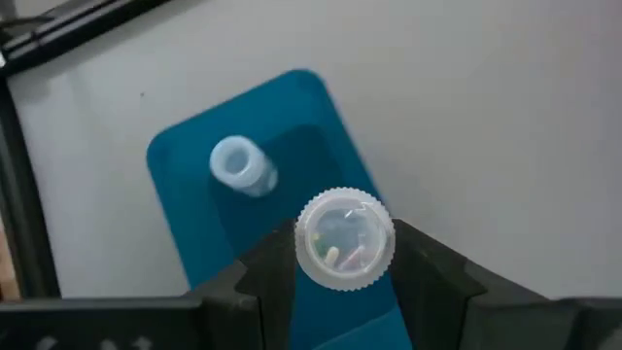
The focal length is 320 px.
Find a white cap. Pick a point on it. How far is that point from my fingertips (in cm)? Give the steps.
Where the fingertips would meet: at (342, 233), depth ≈ 11.0 cm
White cap: at (344, 225), depth ≈ 9.5 cm
Ahead = object depth − fingertip depth = 9.5 − 11.0 = -1.5 cm
Right of the fingertips ≈ -0.1 cm
Down from the fingertips ≈ -0.5 cm
Distance = √(ahead² + right² + down²) = √((-1.5)² + (-0.1)² + (-0.5)²) = 1.6 cm
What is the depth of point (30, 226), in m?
0.26
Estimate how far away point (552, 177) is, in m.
0.25
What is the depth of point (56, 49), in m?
0.30
